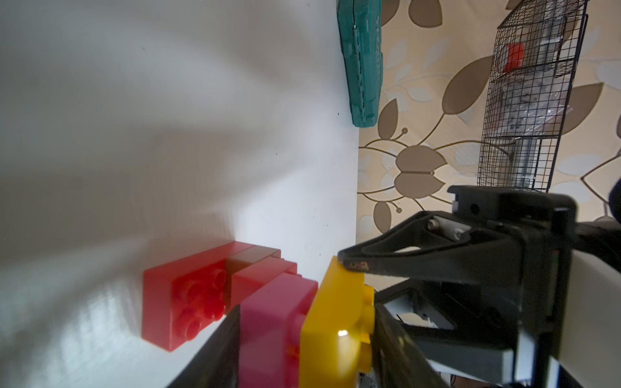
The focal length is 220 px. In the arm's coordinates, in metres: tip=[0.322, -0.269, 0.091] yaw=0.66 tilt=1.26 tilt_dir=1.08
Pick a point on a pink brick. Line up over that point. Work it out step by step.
Pink brick: at (269, 332)
Going straight down, the gripper lands at: (232, 298)
Error right in the image ≈ -0.022 m, after correcting for the viewing angle (in raw pixels, the point is right of the landing spot)
Error up in the image ≈ 0.006 m, after correcting for the viewing angle (in raw pixels, the point is below the landing spot)
Image right, in the arm's axes = (cos(yaw), sin(yaw)) = (cos(0.66), sin(0.66)) = (0.790, 0.613)
Image up, in the arm's axes = (-sin(yaw), cos(yaw)) = (-0.613, 0.790)
Move = error right × image right + error up × image up = -0.022 × (0.790, 0.613) + 0.006 × (-0.613, 0.790) = (-0.021, -0.009) m
New position = tip + move = (0.322, -0.269) + (-0.021, -0.009) = (0.301, -0.278) m
Distance to move = √((-0.021)² + (-0.009)²) = 0.023 m
Already lined up (within 0.02 m)? 0.023 ≥ 0.02, so no
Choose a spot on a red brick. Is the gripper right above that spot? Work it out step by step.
Red brick: at (181, 296)
Going straight down, the gripper lands at: (232, 298)
Error right in the image ≈ -0.016 m
Error up in the image ≈ 0.006 m
Image right, in the arm's axes = (cos(yaw), sin(yaw)) = (cos(0.66), sin(0.66)) = (0.790, 0.613)
Image up, in the arm's axes = (-sin(yaw), cos(yaw)) = (-0.613, 0.790)
Move = error right × image right + error up × image up = -0.016 × (0.790, 0.613) + 0.006 × (-0.613, 0.790) = (-0.016, -0.005) m
New position = tip + move = (0.322, -0.269) + (-0.016, -0.005) = (0.306, -0.274) m
Distance to move = √((-0.016)² + (-0.005)²) = 0.017 m
Lined up (within 0.02 m)? 0.017 < 0.02, so yes
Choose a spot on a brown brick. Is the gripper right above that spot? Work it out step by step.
Brown brick: at (252, 256)
Going straight down, the gripper lands at: (232, 298)
Error right in the image ≈ 0.022 m
Error up in the image ≈ 0.012 m
Image right, in the arm's axes = (cos(yaw), sin(yaw)) = (cos(0.66), sin(0.66)) = (0.790, 0.613)
Image up, in the arm's axes = (-sin(yaw), cos(yaw)) = (-0.613, 0.790)
Move = error right × image right + error up × image up = 0.022 × (0.790, 0.613) + 0.012 × (-0.613, 0.790) = (0.010, 0.023) m
New position = tip + move = (0.322, -0.269) + (0.010, 0.023) = (0.332, -0.246) m
Distance to move = √(0.010² + 0.023²) = 0.025 m
Lined up (within 0.02 m)? 0.025 ≥ 0.02, so no
